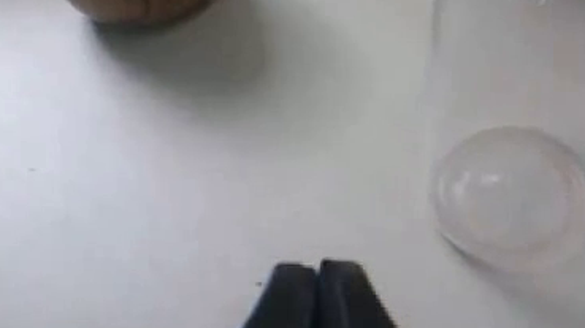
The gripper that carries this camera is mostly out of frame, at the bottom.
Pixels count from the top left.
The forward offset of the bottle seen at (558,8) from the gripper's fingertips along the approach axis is 2.6 in.
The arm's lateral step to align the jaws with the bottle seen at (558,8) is 2.1 in to the right.
